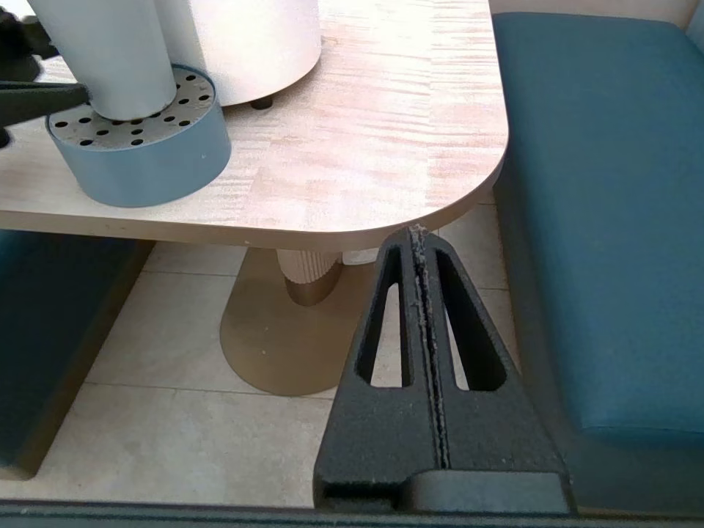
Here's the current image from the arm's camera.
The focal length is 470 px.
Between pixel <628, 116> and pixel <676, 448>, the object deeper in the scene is pixel <628, 116>.
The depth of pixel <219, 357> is 105.4 cm.
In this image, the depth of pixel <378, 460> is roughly 7.1 cm.
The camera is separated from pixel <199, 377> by 102.5 cm.
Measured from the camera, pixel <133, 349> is 108.1 cm away.
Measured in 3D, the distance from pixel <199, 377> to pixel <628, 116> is 100.9 cm.
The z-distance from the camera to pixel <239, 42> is 37.2 cm.
